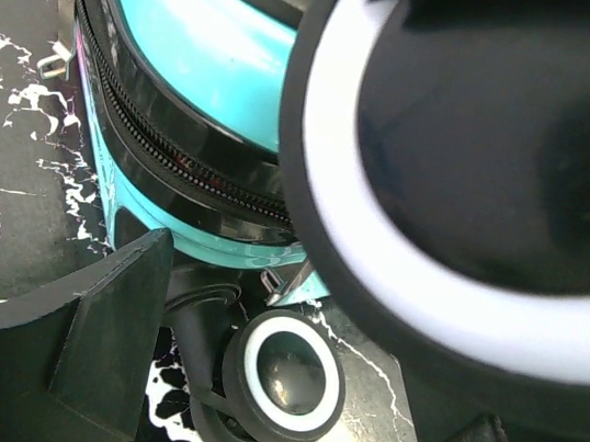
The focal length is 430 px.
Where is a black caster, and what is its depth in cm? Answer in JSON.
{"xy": [265, 381], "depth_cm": 16.2}
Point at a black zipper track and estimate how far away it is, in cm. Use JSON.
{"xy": [168, 155], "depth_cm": 12.1}
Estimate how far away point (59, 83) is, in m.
0.28
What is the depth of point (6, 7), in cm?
29.9
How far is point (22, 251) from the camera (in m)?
0.21
